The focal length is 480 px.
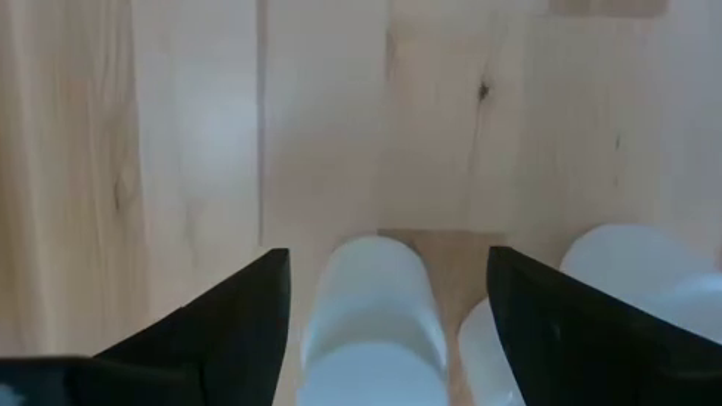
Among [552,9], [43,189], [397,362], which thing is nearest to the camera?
[397,362]

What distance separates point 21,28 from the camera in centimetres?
16.2

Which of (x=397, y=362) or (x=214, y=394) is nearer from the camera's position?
(x=214, y=394)

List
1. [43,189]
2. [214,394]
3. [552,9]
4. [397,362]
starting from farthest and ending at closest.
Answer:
1. [43,189]
2. [552,9]
3. [397,362]
4. [214,394]

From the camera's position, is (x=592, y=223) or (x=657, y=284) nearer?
(x=657, y=284)

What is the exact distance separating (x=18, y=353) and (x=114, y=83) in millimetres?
120

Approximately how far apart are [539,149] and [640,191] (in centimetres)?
3.8

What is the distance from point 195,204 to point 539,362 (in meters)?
0.132

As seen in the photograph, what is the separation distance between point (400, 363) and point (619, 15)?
0.131m

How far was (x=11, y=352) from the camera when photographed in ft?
0.633

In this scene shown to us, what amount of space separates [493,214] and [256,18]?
4.20 inches

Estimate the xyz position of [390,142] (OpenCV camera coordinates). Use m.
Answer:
(0.010, -0.021, 0.166)

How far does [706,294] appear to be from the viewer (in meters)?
0.118

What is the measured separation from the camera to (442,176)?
0.168 metres

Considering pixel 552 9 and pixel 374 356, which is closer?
pixel 374 356

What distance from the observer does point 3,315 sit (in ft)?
0.620

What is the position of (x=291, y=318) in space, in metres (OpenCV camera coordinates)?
(-0.027, 0.044, 0.183)

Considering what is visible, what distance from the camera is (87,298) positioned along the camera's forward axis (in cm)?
18.6

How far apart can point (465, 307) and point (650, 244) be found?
65mm

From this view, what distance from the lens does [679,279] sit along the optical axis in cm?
12.5

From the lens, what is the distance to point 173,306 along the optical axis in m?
0.185

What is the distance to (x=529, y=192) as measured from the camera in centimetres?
16.9

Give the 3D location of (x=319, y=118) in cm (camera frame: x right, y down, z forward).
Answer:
(-1.4, -2.9, 16.5)
